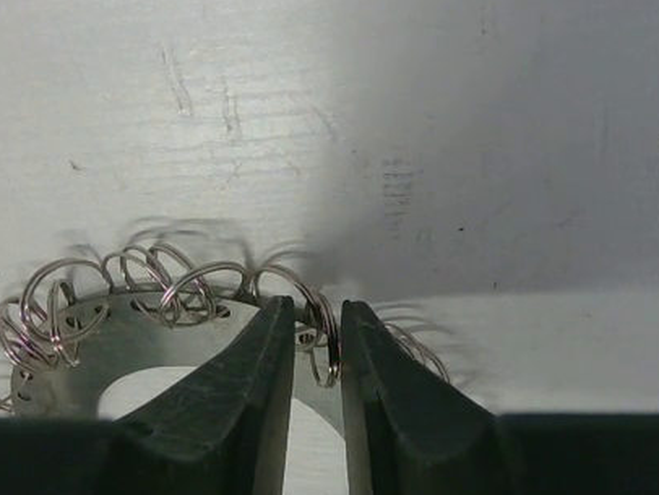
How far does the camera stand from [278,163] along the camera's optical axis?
14.0 centimetres

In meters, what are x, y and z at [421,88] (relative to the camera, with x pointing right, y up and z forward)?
(0.018, 0.031, 0.124)

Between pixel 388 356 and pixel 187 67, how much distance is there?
0.07m

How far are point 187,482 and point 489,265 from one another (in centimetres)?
11.2

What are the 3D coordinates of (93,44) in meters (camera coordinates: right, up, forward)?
(-0.049, 0.042, 0.130)

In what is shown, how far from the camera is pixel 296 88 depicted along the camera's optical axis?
128 mm

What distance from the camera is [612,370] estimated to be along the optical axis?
0.16 m

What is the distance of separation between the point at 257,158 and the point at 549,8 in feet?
0.22

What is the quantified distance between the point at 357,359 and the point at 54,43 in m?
0.09

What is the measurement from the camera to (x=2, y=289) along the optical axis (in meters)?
0.18

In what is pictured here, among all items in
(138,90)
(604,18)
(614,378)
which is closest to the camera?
(604,18)

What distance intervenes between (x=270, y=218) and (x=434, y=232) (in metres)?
0.04

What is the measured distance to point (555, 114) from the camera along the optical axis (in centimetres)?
12.3

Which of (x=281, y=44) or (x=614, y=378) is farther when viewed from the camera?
(x=614, y=378)

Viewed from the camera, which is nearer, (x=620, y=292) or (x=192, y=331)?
(x=620, y=292)

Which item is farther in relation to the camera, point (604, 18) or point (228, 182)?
point (228, 182)

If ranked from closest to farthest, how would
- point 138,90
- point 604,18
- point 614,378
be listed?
point 604,18, point 138,90, point 614,378

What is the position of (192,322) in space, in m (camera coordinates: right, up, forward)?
(-0.036, -0.019, 0.168)

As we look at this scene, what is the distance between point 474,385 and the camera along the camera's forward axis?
171 mm

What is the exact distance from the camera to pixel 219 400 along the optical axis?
84mm

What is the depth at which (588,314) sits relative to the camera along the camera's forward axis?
15.0 cm

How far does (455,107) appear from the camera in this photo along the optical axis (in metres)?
0.13

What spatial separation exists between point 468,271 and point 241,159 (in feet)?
0.19
